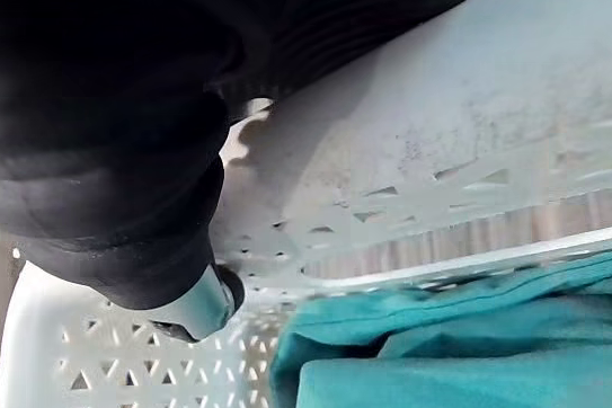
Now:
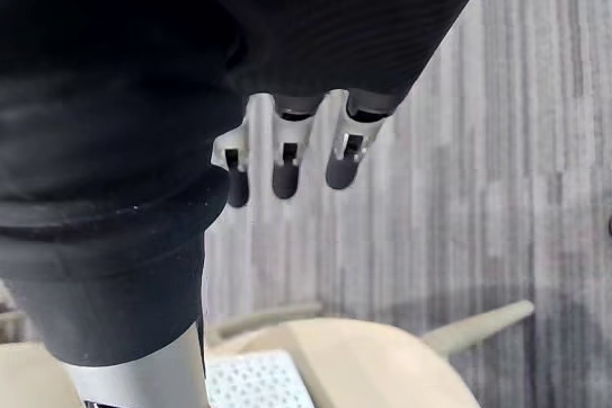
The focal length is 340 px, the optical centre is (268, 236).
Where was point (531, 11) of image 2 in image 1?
out of view
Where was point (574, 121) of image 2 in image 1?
out of view
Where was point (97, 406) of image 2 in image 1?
on the gripper
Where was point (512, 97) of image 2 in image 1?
out of view
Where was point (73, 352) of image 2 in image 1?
on the gripper
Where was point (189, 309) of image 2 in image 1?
on the gripper
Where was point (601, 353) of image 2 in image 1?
out of view
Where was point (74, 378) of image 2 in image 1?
on the gripper
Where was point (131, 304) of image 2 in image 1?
on the gripper
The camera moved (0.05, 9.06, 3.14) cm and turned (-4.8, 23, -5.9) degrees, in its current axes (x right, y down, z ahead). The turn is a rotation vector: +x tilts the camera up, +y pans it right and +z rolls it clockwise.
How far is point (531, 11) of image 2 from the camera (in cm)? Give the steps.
Match in image 1: out of view, so can't triangulate
Estimated depth ≈ 60.7 cm
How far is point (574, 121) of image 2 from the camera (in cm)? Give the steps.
Match in image 1: out of view, so can't triangulate
Estimated depth ≈ 55.1 cm
